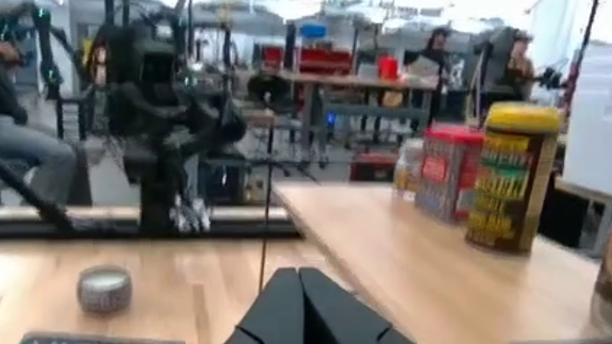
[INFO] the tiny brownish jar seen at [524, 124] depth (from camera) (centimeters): 32.8
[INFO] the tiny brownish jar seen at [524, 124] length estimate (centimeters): 10.8
